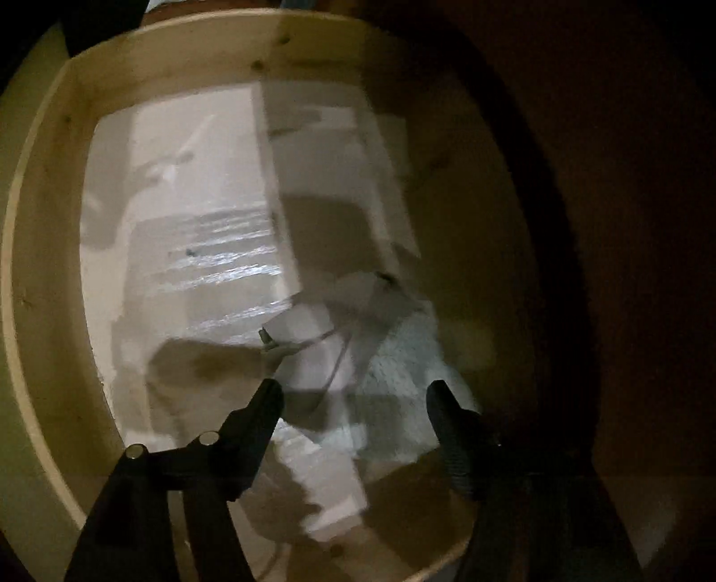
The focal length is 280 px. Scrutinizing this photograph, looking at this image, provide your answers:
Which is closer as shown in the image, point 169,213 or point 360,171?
point 169,213

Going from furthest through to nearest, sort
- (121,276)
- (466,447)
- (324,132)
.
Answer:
(324,132) → (121,276) → (466,447)

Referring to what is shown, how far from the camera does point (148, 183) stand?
144 mm

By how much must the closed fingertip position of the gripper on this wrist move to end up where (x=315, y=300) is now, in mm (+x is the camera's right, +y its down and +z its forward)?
(-26, -42, 53)

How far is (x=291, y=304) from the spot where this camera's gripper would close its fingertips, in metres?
0.078

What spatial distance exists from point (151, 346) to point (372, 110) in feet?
0.894

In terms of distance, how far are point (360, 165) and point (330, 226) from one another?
6.6cm

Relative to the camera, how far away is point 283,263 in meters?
0.183

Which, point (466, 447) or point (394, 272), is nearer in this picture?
point (466, 447)

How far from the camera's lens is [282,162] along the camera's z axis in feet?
0.606

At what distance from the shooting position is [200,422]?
15.0 centimetres

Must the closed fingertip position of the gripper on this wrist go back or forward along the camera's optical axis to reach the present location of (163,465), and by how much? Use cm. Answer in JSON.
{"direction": "back", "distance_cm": 7.2}

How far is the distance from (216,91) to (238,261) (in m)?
0.156

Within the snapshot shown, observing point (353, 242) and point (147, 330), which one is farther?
point (353, 242)

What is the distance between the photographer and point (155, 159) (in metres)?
0.146

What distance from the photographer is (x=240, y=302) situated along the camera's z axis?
0.170 metres

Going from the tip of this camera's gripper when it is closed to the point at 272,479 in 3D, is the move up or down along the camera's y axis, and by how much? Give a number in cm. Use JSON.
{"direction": "down", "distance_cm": 7.7}

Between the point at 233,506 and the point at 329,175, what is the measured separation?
0.255 meters

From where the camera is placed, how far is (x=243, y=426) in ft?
0.256

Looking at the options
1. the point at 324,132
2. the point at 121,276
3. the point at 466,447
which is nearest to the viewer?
the point at 466,447

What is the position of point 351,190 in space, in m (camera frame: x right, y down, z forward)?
(0.000, -0.095, 0.205)

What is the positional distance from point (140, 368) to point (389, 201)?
229mm

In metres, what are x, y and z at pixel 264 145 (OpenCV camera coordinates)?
(-0.069, -0.128, 0.179)

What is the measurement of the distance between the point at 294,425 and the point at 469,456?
0.121 metres

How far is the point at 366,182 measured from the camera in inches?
8.31

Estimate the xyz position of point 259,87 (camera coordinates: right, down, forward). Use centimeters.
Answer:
(-7.9, -18.8, 16.7)

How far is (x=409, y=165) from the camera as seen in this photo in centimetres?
21.4
